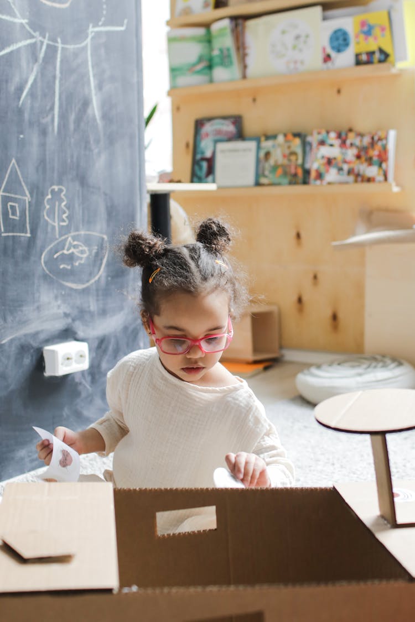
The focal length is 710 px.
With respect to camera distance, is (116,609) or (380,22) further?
(380,22)

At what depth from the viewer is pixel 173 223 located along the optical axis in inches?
101

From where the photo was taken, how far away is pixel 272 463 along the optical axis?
1026mm

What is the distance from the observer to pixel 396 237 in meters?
2.58

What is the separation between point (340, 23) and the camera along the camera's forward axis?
2758 mm

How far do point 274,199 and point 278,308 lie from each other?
0.49 m

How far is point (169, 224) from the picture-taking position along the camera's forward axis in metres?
2.38

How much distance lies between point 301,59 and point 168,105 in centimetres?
89

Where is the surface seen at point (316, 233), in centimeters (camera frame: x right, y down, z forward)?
(47, -34, 307)

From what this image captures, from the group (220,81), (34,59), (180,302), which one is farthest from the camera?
(220,81)

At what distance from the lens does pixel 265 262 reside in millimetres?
3227

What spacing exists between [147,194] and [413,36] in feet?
4.34

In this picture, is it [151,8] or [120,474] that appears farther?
[151,8]

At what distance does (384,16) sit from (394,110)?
351 millimetres

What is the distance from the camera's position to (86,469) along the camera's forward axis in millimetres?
1800

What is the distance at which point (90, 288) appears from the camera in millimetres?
1879

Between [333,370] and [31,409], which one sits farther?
[333,370]

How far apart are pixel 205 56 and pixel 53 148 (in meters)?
1.64

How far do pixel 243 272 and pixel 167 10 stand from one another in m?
2.69

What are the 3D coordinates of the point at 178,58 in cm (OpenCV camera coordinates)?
(-13, -113, 318)

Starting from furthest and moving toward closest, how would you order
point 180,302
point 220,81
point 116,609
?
1. point 220,81
2. point 180,302
3. point 116,609

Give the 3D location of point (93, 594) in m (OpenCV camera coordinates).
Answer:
(-0.07, 0.18, 0.45)

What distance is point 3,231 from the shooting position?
5.38 ft
